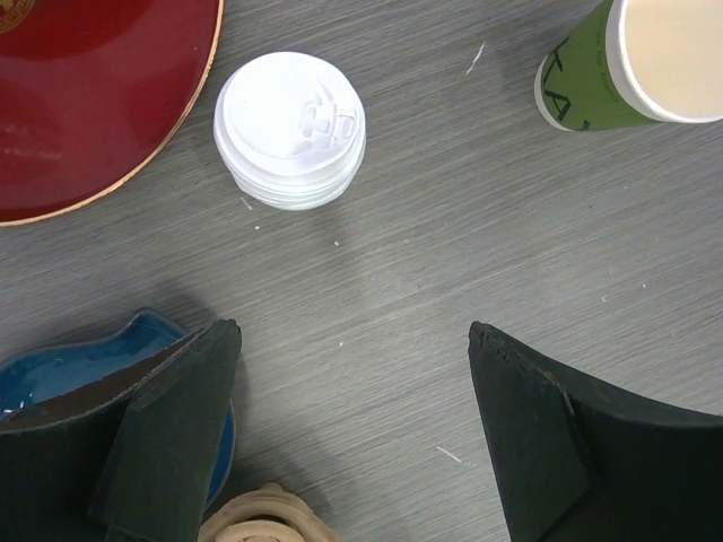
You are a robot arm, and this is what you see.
please estimate depth for the spot at pixel column 376, row 206
No need to be exact.
12 inches.
The spot at pixel column 668, row 94 or the spot at pixel column 318, row 133, which one's closer?
The spot at pixel column 668, row 94.
So how far away from us is the spot at pixel column 499, row 386 in this picture? No need to be exact.
5 inches.
Find the real distance, not the image one, between the spot at pixel column 376, row 206 and the spot at pixel column 226, row 33. No need to be exact.
6 inches.
Give the depth of the spot at pixel column 181, row 97 relative to the camera. No need to be exact.
11 inches.
camera-to-spot at pixel column 226, row 33 minus camera-to-spot at pixel column 601, row 427? No need to be exact.
9 inches.
The spot at pixel column 601, row 427 from the spot at pixel column 181, row 97, distance? No need to be exact.
11 inches.
